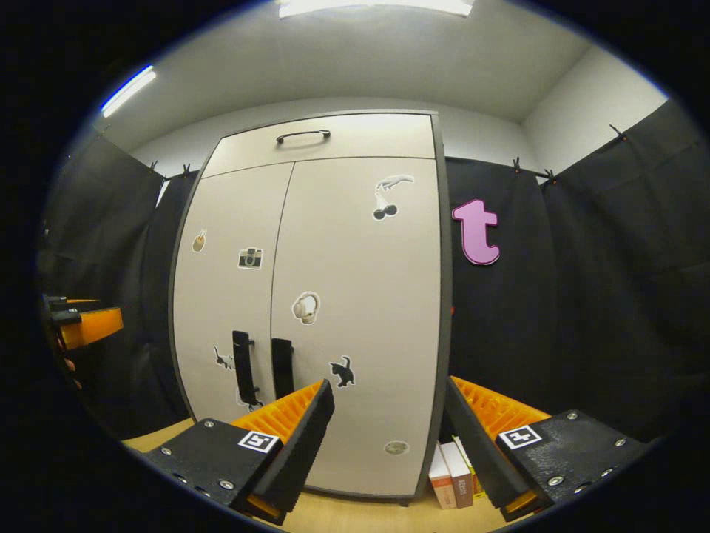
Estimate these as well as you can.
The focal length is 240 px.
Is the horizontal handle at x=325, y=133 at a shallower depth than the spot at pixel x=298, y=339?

no

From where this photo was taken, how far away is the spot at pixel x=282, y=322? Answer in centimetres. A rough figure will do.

36

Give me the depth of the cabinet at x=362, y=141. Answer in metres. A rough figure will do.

0.41

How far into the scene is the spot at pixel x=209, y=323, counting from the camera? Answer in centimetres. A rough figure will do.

37

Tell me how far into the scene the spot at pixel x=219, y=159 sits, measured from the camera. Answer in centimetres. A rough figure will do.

45

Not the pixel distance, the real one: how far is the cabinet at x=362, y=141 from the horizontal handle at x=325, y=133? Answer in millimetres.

81

